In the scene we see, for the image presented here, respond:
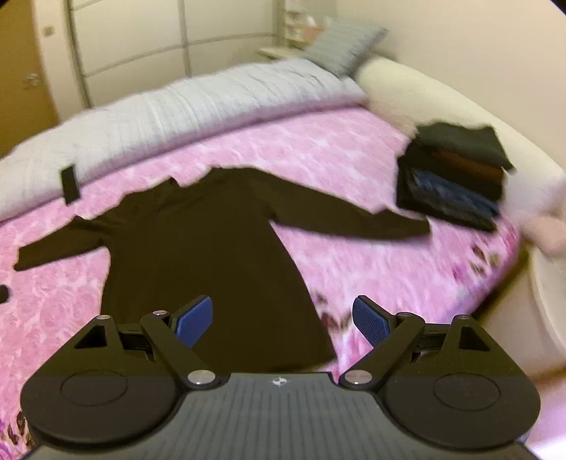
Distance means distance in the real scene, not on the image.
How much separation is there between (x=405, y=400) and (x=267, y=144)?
90.1 centimetres

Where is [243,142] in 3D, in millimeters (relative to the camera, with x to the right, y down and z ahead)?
(-122, -347, 880)

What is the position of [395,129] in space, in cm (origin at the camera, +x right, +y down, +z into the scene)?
(50.3, -48.4, 100.0)

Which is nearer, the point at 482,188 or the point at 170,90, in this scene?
the point at 482,188

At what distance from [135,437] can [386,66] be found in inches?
53.82

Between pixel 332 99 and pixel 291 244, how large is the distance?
2.505 ft

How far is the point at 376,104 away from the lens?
1065mm

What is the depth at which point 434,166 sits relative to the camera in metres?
0.573

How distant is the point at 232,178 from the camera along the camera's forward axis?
0.743 meters

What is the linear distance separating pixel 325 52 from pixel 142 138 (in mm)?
940

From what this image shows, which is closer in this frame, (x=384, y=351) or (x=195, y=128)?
(x=384, y=351)

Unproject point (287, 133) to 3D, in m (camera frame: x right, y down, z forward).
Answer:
(0.032, -0.394, 0.918)

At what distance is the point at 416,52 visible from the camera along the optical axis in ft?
3.045

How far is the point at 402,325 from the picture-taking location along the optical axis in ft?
0.259

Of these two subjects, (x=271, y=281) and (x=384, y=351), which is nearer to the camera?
(x=384, y=351)

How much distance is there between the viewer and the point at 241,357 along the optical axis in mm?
445

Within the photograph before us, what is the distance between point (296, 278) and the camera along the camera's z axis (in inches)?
21.29

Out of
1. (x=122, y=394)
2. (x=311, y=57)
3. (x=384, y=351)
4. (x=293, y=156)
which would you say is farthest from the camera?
(x=311, y=57)

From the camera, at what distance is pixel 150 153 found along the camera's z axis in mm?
814

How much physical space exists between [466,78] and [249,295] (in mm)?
1219

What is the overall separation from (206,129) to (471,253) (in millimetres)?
920

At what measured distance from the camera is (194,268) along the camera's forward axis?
0.563 meters

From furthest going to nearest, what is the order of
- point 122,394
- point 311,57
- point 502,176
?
point 311,57 → point 502,176 → point 122,394
